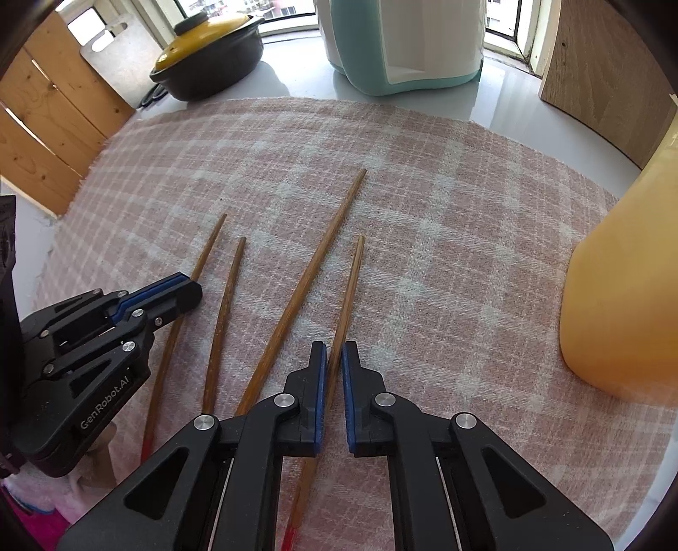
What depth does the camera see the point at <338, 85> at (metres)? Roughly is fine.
0.20
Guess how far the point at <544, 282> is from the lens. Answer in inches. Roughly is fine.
5
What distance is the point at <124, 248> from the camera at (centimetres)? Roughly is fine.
19
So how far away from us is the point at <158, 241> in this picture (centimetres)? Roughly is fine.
18
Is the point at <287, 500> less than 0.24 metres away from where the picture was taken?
yes
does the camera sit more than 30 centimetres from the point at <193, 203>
no
